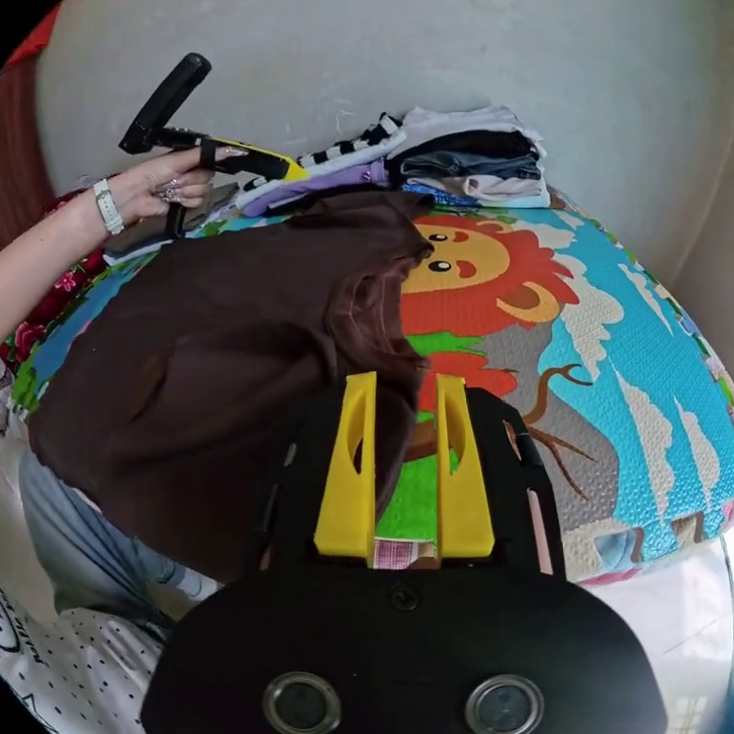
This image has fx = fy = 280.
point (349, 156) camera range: 0.52 m.
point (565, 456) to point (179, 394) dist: 0.34 m.
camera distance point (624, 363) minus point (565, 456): 0.04 m.
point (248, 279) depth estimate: 0.39 m.
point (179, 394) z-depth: 0.25 m.
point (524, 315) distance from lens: 0.26 m.
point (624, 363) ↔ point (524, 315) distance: 0.11 m.
